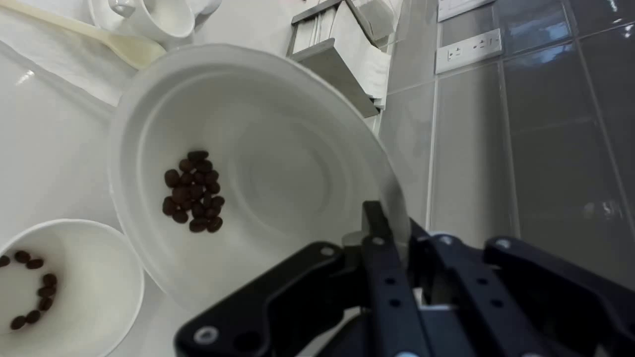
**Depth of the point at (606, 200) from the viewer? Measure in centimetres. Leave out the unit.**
40.9

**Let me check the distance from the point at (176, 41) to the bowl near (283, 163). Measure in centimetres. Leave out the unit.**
27.4

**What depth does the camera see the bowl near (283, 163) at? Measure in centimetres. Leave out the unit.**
20.0

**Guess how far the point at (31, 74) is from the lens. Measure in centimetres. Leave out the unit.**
31.2

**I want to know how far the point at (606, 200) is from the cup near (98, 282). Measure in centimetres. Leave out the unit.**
50.7

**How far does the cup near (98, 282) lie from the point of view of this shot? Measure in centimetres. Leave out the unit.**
26.9

